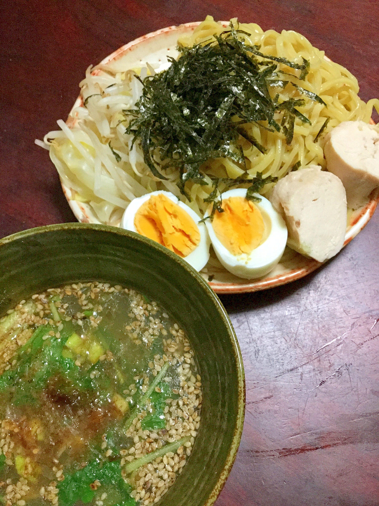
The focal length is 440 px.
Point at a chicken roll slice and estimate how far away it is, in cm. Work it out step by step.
Pixel: (312, 211)
Opposite edges: (300, 170), (326, 259)
Apparent size = sqrt((326 - 300)**2 + (259 - 170)**2) = 93 px
Actual size ~ 5.5 cm
Depth = focal length * actual size / apparent size = 440 * 5.5 / 93 = 26.0 cm
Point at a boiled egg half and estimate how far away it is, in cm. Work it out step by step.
Pixel: (247, 234)
Opposite edges: (227, 191), (264, 274)
Apparent size = sqrt((264 - 227)**2 + (274 - 191)**2) = 91 px
Actual size ~ 5.4 cm
Depth = focal length * actual size / apparent size = 440 * 5.4 / 91 = 26.1 cm
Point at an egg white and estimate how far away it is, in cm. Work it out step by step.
Pixel: (261, 252)
Opposite edges: (244, 277), (265, 198)
Apparent size = sqrt((265 - 244)**2 + (277 - 198)**2) = 82 px
Actual size ~ 4.8 cm
Depth = focal length * actual size / apparent size = 440 * 4.8 / 82 = 25.8 cm
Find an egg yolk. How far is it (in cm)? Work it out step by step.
Pixel: (167, 224)
Opposite edges: (141, 206), (196, 246)
Apparent size = sqrt((196 - 141)**2 + (246 - 206)**2) = 68 px
Actual size ~ 4.1 cm
Depth = focal length * actual size / apparent size = 440 * 4.1 / 68 = 26.5 cm
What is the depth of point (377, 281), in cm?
29.1
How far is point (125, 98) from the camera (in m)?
0.290
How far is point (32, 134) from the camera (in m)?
0.327
